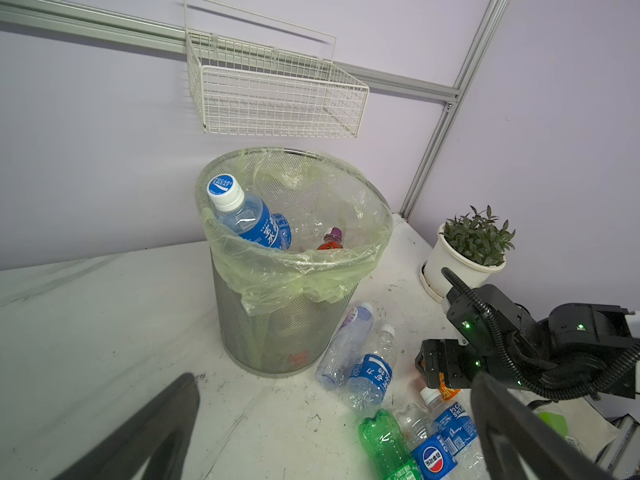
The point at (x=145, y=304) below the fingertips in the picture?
No.
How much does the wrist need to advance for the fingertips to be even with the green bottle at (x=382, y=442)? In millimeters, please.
160 mm.
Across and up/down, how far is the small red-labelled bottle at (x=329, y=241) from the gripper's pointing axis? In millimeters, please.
Left: 8 mm; down: 131 mm.
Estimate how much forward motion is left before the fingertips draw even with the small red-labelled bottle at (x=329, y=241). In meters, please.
0.355 m.
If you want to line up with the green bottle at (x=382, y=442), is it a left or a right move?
Right.
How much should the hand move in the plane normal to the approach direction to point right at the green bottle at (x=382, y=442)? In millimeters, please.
Right: 69 mm; down: 335 mm.
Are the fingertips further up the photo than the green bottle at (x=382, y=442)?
Yes.
